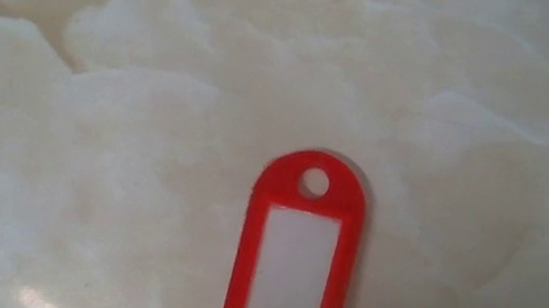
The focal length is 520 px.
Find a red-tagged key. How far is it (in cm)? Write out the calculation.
Position in the image: (304, 217)
Opposite edges: (234, 262), (347, 289)
Span in pixels = √((347 - 234)² + (289 - 262)²) = 116 px
Actual span ≈ 2.2 cm
Distance from the camera = focal length × actual span / span in pixels = 520 × 2.2 / 116 = 9.9 cm
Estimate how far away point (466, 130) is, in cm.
9.5
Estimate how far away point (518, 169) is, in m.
0.093
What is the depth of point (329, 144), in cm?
10.0
